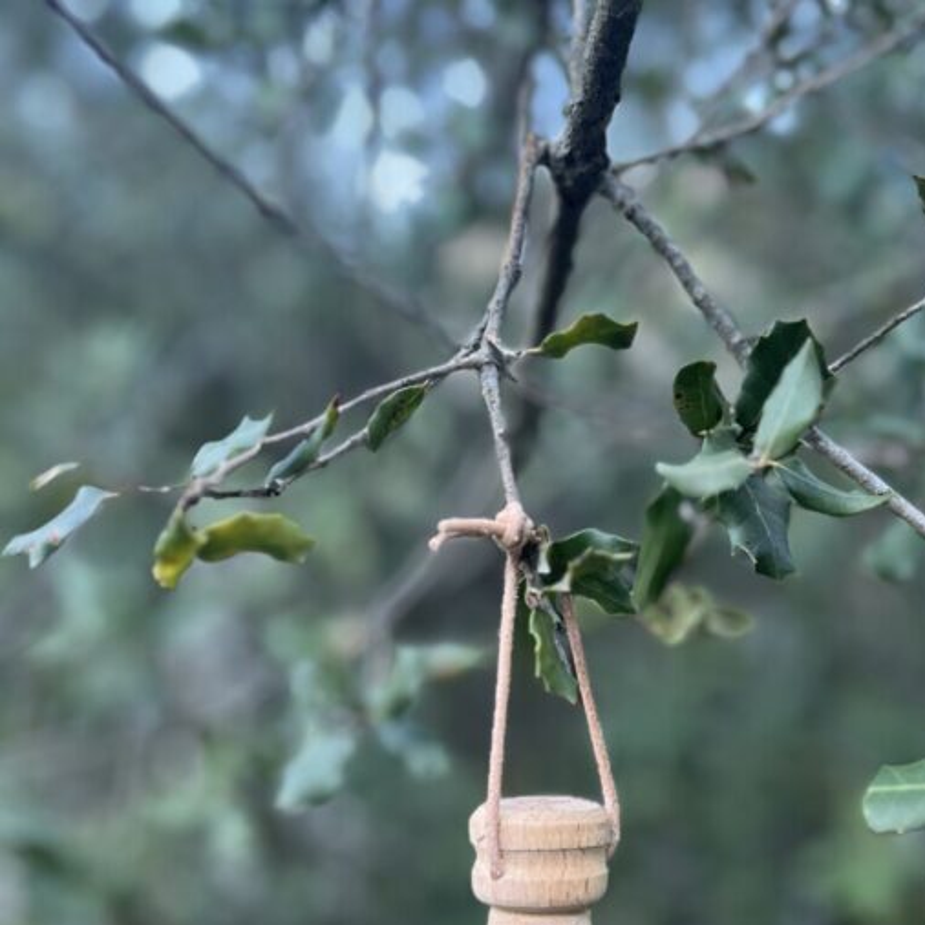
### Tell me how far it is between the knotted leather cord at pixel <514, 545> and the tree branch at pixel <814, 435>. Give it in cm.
6.6 cm

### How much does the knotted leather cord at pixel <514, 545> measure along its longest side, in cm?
7.3 cm

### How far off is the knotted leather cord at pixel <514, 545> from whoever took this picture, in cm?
42.4 cm

